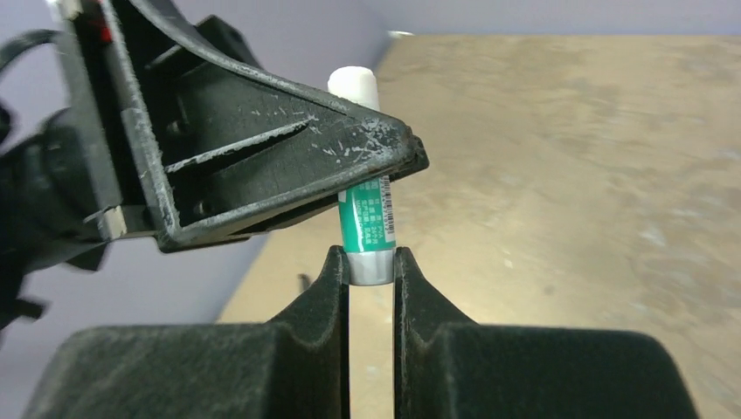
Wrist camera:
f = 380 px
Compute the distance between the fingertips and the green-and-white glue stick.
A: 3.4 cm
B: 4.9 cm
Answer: A
